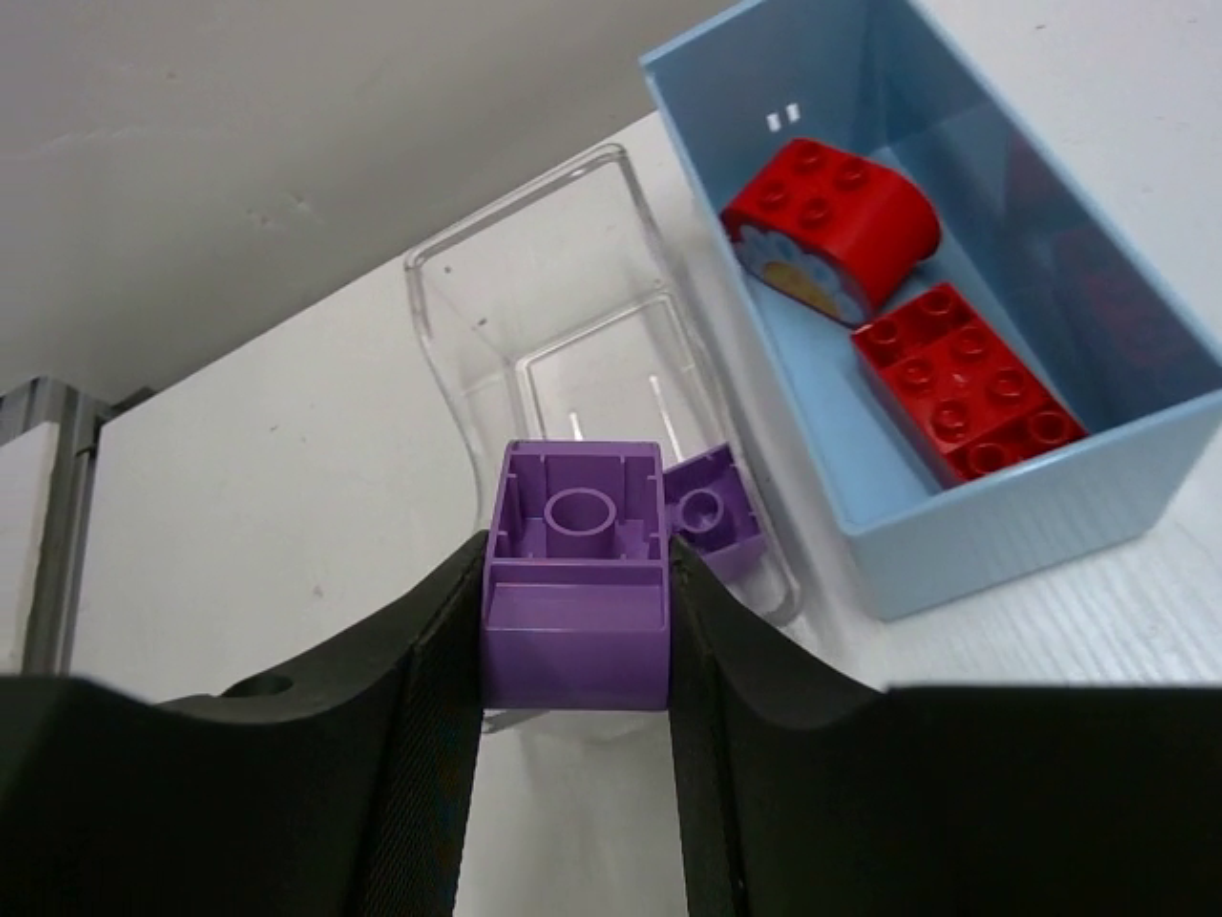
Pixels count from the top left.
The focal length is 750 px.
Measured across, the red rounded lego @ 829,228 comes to 2.2 inches.
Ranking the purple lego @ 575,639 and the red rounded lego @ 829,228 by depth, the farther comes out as the red rounded lego.
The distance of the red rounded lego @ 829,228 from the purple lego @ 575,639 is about 5.9 inches.
